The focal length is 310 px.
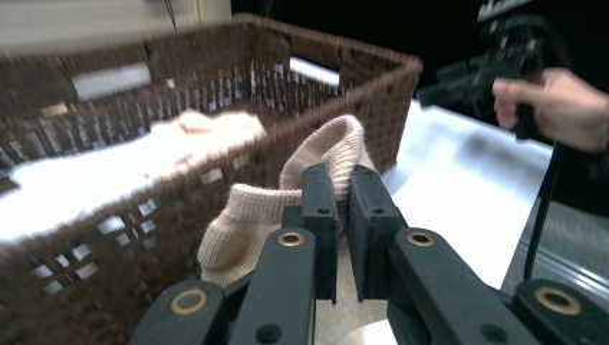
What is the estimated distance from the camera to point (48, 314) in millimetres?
134

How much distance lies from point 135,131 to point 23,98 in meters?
0.106

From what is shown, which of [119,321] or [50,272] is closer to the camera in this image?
[50,272]

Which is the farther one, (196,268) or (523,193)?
(523,193)

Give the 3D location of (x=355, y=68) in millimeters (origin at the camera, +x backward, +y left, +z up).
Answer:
(-348, -56, 117)

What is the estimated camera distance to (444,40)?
1.157 m

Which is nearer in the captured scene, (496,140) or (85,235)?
(85,235)

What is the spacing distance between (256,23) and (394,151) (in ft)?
0.827

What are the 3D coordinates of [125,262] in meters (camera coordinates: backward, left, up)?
(-0.148, 0.086, -0.043)

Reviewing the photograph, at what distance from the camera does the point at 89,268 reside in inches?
5.38

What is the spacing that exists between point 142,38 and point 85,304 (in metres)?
0.300

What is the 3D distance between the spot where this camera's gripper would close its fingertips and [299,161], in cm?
4.4

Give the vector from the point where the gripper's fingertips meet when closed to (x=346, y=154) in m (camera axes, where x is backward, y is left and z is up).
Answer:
(-0.013, -0.007, 0.015)

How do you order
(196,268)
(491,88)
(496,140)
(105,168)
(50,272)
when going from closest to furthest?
(50,272) → (196,268) → (105,168) → (491,88) → (496,140)

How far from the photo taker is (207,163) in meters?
0.159

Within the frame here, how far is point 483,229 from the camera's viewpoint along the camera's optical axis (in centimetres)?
30.6

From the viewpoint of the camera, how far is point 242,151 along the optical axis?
0.563ft

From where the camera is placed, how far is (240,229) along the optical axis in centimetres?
11.3

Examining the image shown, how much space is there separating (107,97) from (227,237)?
1.018 ft

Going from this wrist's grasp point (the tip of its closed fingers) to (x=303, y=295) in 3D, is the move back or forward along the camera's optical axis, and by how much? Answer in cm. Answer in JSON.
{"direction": "back", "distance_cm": 6.0}

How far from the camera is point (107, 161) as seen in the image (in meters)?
0.317

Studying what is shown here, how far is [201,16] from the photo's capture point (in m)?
1.579

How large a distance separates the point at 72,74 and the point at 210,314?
35.1cm

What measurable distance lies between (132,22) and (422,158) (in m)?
1.480

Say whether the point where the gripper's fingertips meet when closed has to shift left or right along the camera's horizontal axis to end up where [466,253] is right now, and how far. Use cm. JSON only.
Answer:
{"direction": "right", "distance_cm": 13.6}

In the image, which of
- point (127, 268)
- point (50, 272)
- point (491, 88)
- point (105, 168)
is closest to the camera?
point (50, 272)

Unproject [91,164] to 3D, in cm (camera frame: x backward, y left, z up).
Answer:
(-31.1, 21.5, 0.8)
